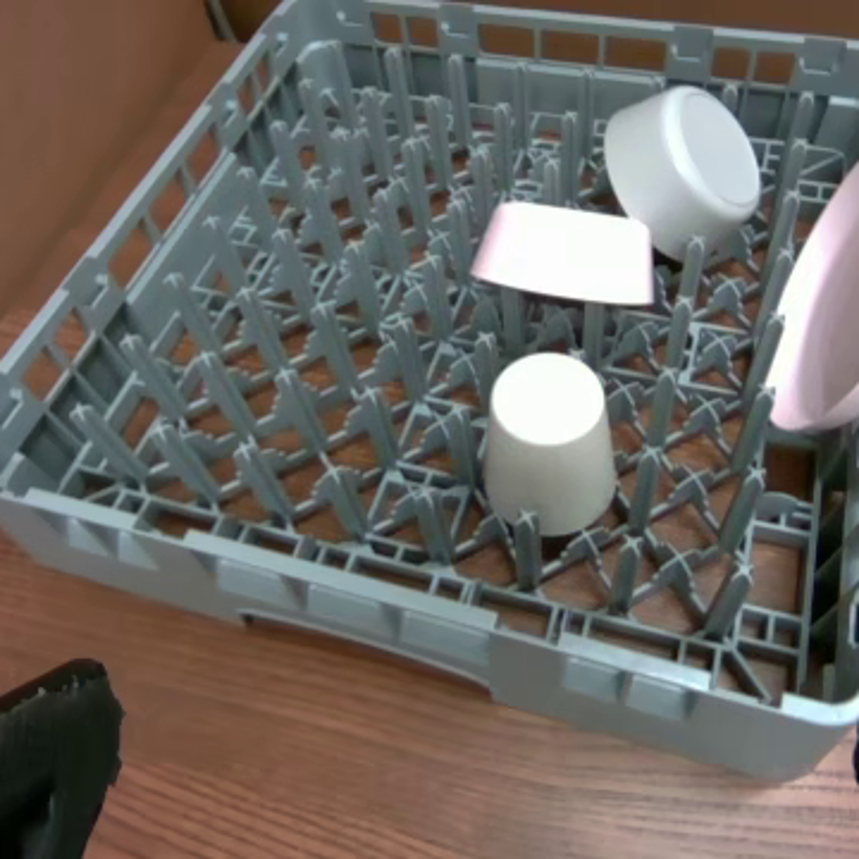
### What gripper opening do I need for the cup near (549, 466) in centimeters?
6

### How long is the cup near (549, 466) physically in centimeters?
10

